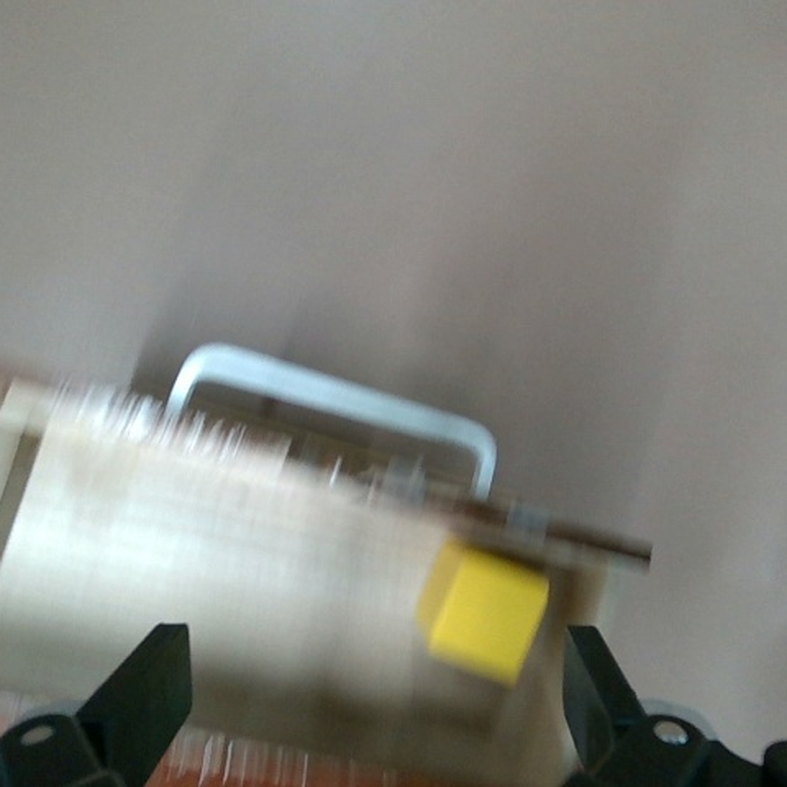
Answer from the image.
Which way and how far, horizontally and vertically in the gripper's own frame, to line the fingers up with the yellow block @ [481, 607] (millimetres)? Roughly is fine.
You'd move 46 millimetres right and 74 millimetres down.
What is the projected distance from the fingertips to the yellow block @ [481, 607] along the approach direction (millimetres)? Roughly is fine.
Still 194 millimetres.
